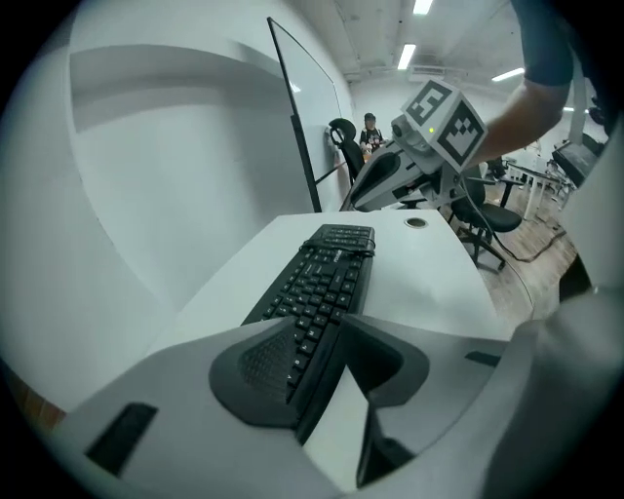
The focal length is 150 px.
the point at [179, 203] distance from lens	395 mm
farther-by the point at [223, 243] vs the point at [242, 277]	256 mm
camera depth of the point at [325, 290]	205 mm
